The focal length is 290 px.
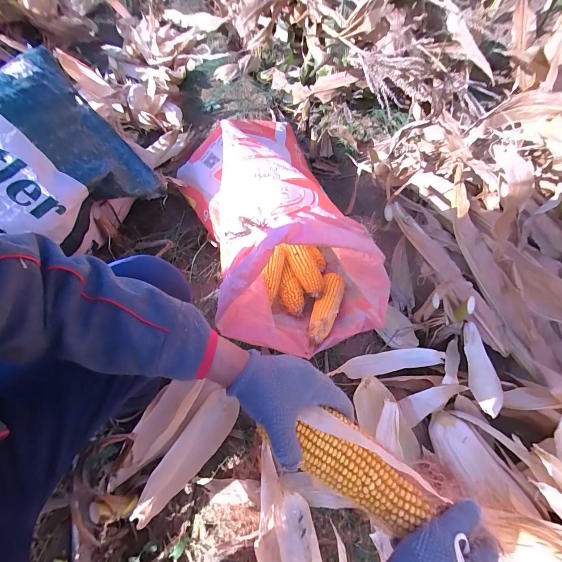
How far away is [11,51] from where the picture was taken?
1.318 m

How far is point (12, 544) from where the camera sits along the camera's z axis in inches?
10.93

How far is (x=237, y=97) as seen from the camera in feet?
4.835

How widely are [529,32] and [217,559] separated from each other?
5.835ft

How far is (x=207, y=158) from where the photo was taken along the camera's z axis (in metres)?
0.937

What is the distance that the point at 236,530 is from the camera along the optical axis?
0.523 meters

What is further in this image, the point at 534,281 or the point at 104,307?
the point at 534,281

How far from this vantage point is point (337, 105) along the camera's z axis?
1236 millimetres

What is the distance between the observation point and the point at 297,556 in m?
0.501

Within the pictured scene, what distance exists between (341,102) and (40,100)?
1035 mm

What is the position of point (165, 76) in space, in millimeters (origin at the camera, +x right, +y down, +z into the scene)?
(-583, -1034, 1477)

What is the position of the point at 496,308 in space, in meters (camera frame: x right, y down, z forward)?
(0.520, 0.066, 0.706)

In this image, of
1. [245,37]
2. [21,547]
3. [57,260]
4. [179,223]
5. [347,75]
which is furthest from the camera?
[245,37]

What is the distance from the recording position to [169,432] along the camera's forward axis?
594mm

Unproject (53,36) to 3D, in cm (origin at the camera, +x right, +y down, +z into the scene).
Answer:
(-150.8, -161.8, 193.8)

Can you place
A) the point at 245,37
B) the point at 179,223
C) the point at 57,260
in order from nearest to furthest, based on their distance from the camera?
the point at 57,260 → the point at 179,223 → the point at 245,37

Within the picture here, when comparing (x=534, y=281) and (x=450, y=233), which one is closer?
(x=534, y=281)

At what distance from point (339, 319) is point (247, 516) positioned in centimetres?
42.8

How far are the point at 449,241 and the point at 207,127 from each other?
112.6 cm

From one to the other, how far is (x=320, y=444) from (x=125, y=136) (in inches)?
37.19

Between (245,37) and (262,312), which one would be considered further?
(245,37)

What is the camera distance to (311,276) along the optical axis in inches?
27.19

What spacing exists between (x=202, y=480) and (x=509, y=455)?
1.913 ft
